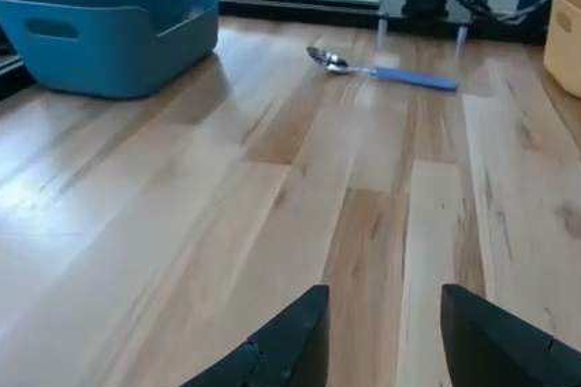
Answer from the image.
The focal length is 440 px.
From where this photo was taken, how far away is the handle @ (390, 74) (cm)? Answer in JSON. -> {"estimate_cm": 47.1}
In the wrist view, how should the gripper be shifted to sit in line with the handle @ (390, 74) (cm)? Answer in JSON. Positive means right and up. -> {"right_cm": 3.2, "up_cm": 5.0}
